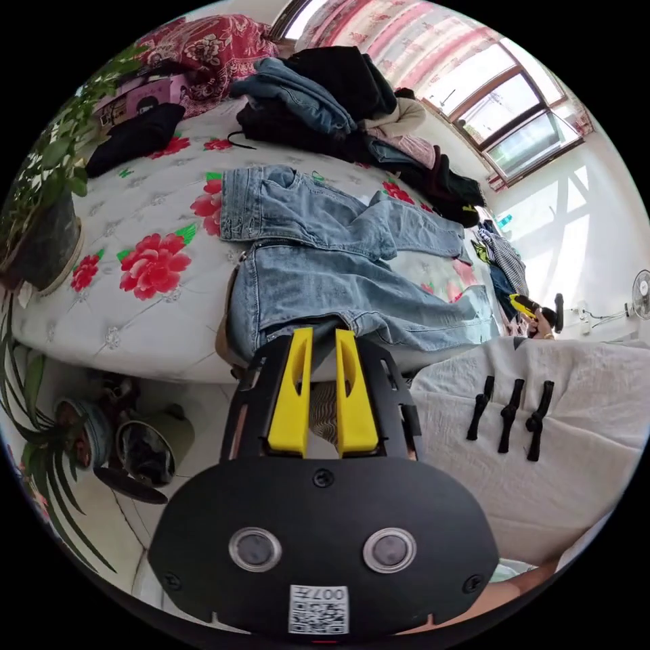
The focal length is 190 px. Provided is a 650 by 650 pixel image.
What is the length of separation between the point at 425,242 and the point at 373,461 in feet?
2.69

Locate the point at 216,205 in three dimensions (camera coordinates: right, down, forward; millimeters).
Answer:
(-268, -303, 359)

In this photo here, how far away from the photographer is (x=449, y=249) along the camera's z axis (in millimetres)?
728

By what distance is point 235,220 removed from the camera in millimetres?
337

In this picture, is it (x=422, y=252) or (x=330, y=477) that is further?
(x=422, y=252)

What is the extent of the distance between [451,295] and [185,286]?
839mm

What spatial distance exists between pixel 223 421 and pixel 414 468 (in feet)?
4.40

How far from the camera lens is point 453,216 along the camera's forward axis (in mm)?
838

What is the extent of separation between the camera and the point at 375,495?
42 mm

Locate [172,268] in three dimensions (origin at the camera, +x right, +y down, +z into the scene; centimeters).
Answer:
(-30.6, -12.3, 29.6)

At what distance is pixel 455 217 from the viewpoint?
838 millimetres

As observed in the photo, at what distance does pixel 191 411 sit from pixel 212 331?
1083 millimetres

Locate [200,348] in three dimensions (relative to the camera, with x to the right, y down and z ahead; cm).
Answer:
(-22.2, 3.1, 29.2)

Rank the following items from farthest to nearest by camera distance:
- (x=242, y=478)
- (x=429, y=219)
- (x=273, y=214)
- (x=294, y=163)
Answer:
(x=429, y=219) > (x=294, y=163) > (x=273, y=214) > (x=242, y=478)

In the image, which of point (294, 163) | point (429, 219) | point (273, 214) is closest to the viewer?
point (273, 214)

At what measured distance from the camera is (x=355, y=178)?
2.000 ft

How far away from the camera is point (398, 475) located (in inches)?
1.82

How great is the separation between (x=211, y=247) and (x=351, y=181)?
0.57 metres

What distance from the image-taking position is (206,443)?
969 millimetres

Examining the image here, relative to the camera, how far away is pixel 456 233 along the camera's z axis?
31.10 inches

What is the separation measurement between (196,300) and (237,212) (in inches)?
7.93

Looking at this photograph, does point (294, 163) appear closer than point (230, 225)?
No

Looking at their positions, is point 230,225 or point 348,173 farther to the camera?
point 348,173
